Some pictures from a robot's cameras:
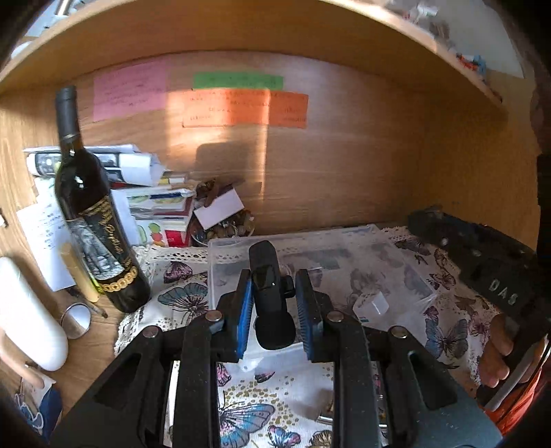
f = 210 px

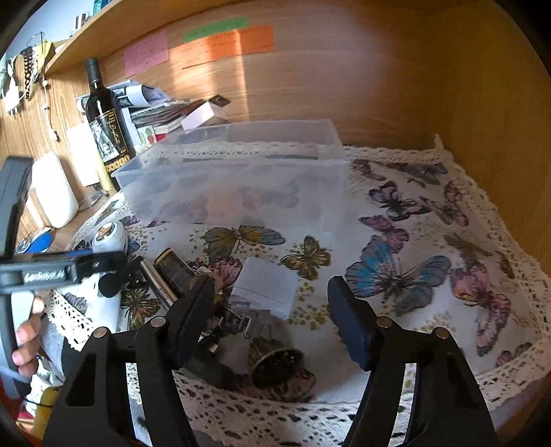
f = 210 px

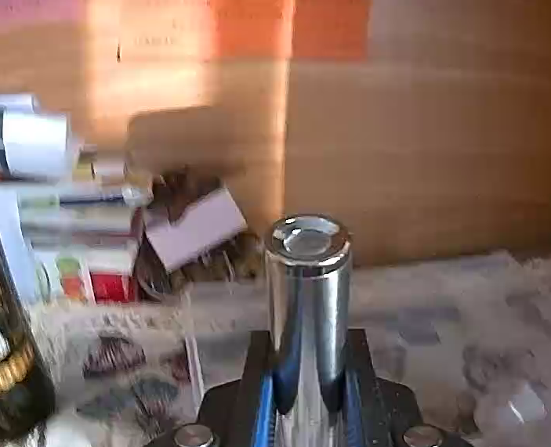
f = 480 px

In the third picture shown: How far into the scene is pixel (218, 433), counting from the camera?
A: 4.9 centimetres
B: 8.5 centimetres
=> B
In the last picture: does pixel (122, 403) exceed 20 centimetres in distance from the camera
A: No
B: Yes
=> B
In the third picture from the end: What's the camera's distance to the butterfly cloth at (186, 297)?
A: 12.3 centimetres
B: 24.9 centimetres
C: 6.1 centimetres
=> B
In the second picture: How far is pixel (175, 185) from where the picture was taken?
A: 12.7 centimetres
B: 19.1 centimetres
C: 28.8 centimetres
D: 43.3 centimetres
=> B
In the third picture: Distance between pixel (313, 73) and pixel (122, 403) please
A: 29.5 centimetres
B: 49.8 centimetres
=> A
